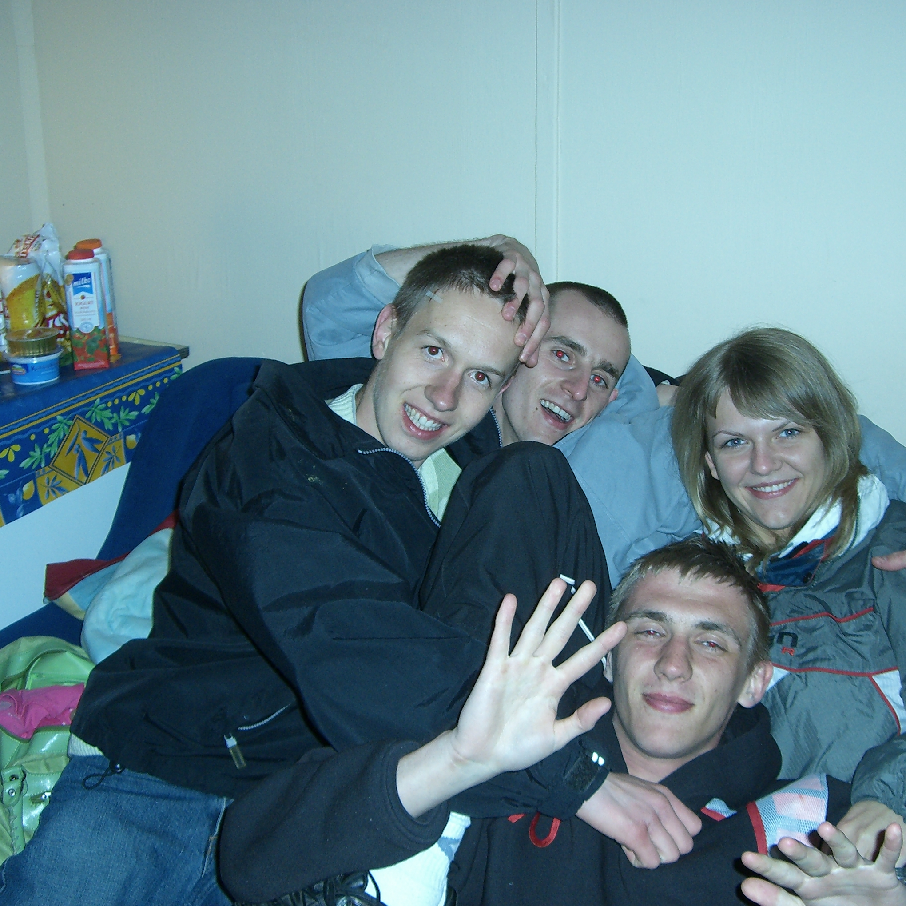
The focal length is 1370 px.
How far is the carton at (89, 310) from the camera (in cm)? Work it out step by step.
Endpoints: (80, 249), (92, 369)
Actual span ≈ 19.3 cm
Span in the image = √((92 - 80)² + (369 - 249)²) = 121 px
Distance = focal length × actual span / span in the image = 1370 × 19.3 / 121 = 218.5 cm
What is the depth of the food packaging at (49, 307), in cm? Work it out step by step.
Endpoints: (17, 238), (71, 362)
Actual span ≈ 22.4 cm
Span in the image = √((71 - 17)² + (362 - 238)²) = 135 px
Distance = focal length × actual span / span in the image = 1370 × 22.4 / 135 = 227.3 cm
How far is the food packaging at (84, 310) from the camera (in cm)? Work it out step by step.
Endpoints: (80, 249), (91, 369)
Actual span ≈ 19.4 cm
Span in the image = √((91 - 80)² + (369 - 249)²) = 121 px
Distance = focal length × actual span / span in the image = 1370 × 19.4 / 121 = 219.7 cm
